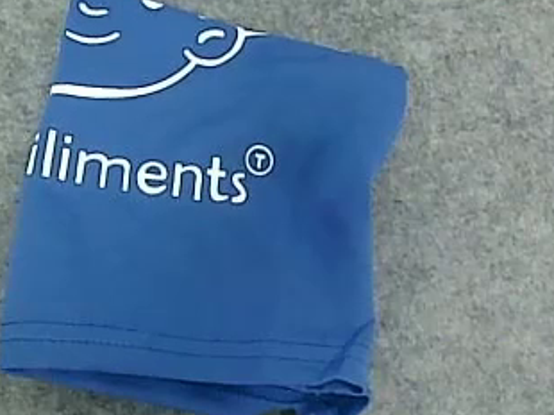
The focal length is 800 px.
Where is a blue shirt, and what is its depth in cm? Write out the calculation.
Pixel: (197, 231)
Endpoints: (171, 406), (251, 28)
Size in pixels = √((251 − 171)² + (406 − 28)²) = 386 px
Actual size ≈ 15.6 cm
Distance from the camera = focal length × actual size / size in pixels = 800 × 15.6 / 386 = 32.3 cm
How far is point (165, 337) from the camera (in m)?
0.289
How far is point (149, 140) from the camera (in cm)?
30.6
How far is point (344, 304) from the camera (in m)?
0.314
